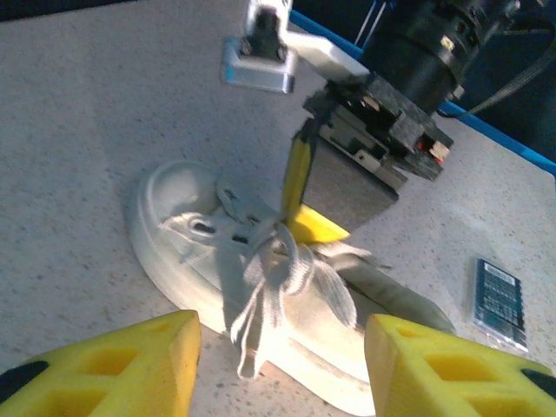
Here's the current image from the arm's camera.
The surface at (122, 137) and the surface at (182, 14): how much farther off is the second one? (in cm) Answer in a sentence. The depth of the surface at (182, 14) minus the depth of the surface at (122, 137) comes out to 20.7 centimeters.
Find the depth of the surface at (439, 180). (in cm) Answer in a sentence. Relative to the camera, the surface at (439, 180) sits at a depth of 45.1 centimeters.
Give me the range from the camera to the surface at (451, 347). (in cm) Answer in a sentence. Relative to the camera, the surface at (451, 347) sits at a depth of 7.1 centimeters.
